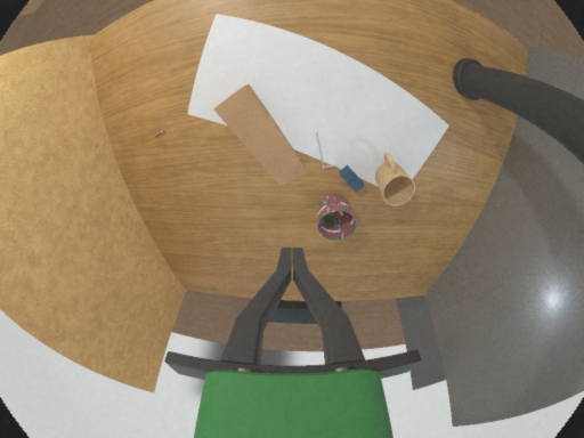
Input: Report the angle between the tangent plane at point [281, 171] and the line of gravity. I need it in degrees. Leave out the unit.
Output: 80
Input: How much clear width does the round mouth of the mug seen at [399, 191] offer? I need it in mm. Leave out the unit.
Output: 66
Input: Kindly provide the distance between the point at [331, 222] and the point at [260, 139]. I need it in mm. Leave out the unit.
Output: 250
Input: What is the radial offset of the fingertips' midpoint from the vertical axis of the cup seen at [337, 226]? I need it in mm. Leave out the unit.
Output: 202
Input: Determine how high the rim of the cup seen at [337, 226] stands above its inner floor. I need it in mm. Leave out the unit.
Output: 66
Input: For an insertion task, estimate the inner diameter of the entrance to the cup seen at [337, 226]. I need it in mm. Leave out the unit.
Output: 80
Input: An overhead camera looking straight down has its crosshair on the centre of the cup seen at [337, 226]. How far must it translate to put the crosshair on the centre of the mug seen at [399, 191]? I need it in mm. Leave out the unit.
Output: 146
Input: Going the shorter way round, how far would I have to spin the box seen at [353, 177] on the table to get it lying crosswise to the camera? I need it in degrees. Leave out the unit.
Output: 43
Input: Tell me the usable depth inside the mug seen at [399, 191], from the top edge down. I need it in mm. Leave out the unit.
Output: 62
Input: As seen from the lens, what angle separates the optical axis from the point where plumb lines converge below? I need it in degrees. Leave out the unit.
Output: 40
